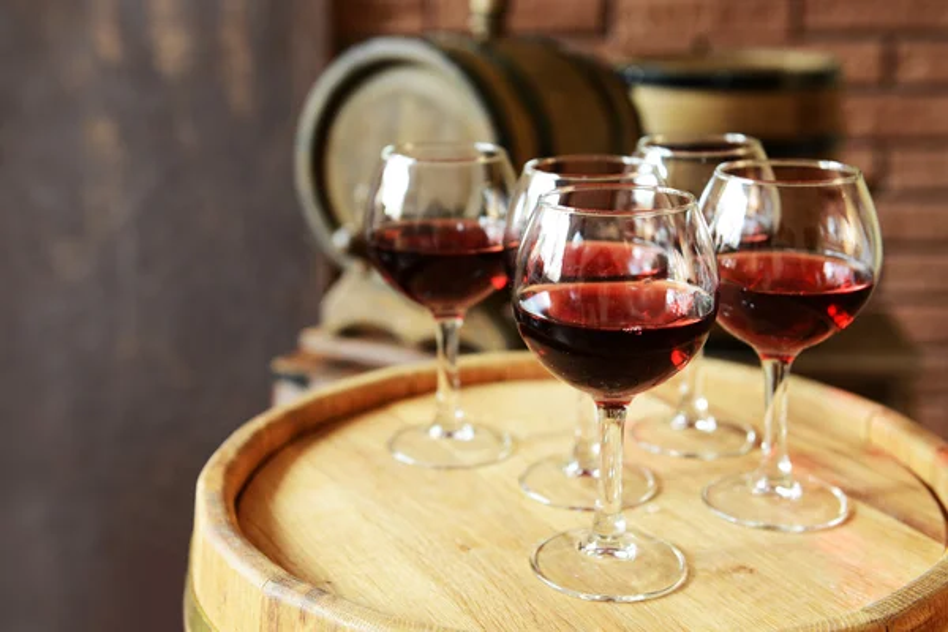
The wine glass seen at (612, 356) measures 7.8 cm across.
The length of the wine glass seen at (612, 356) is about 19.7 cm.
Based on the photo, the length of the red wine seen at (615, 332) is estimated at 8.9 cm.
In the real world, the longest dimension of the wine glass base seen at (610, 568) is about 7.6 cm.
